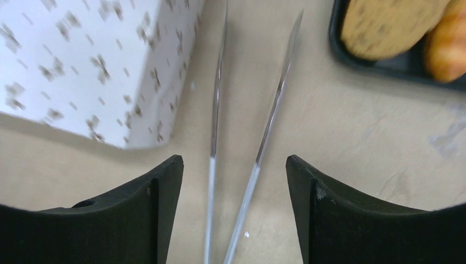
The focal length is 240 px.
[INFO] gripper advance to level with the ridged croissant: 11.5 cm.
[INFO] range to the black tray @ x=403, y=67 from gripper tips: 21.1 cm.
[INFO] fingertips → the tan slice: 18.9 cm.
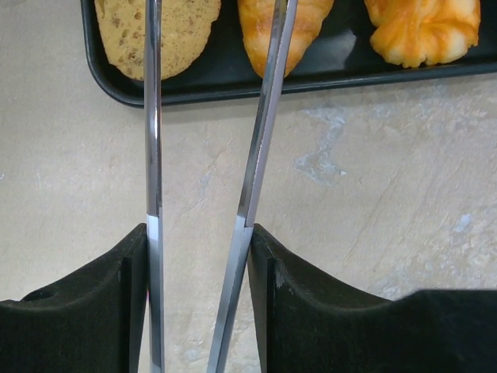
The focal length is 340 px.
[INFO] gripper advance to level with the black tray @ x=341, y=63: 13.5 cm.
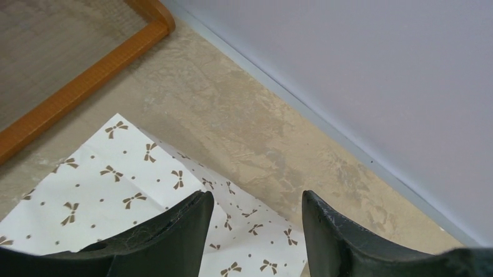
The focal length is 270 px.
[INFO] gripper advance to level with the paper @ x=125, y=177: 5.8 cm.
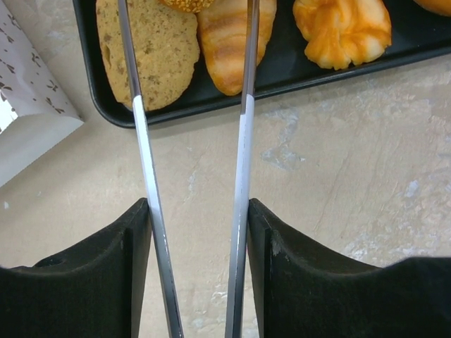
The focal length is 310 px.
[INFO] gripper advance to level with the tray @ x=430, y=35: 16.4 cm.
